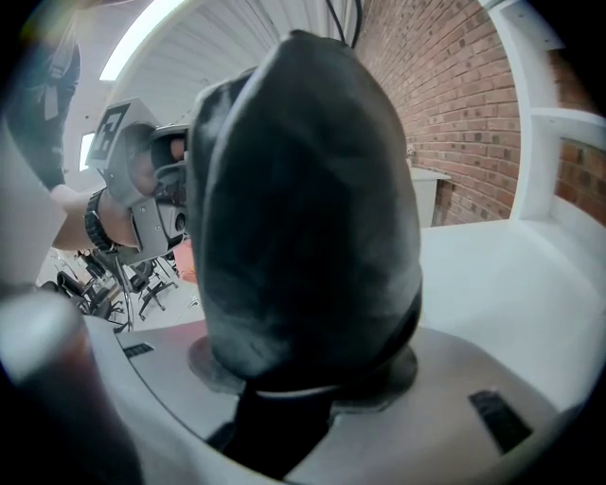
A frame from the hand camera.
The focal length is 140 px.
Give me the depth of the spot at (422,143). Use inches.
30.0
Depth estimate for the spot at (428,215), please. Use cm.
72.8
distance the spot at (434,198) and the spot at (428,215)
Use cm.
11.4
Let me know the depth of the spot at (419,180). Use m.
0.634
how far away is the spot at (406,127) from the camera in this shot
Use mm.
886
